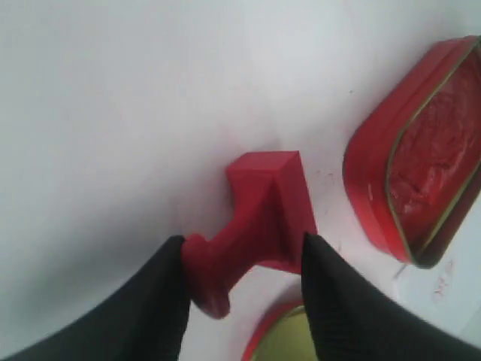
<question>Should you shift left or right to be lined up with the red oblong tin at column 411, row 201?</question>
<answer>Right</answer>
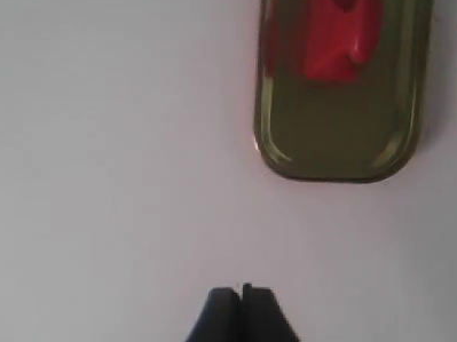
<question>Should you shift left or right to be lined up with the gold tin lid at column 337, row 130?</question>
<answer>Right</answer>
